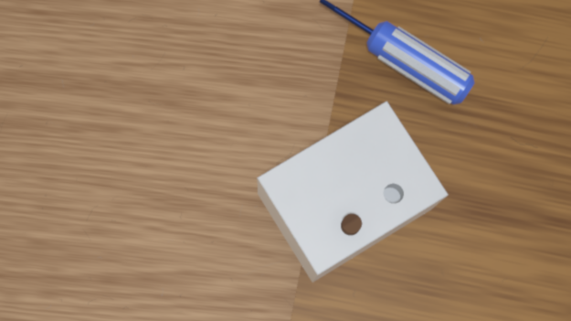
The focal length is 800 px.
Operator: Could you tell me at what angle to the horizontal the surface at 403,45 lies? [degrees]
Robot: 8 deg
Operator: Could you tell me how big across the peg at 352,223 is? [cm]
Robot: 1 centimeter
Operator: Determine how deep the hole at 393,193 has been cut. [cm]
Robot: 1 centimeter
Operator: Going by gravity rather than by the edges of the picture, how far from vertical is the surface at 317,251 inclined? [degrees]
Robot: 90 deg
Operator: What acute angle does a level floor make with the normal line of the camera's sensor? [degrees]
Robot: 76 deg
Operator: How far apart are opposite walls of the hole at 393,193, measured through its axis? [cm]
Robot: 1 centimeter
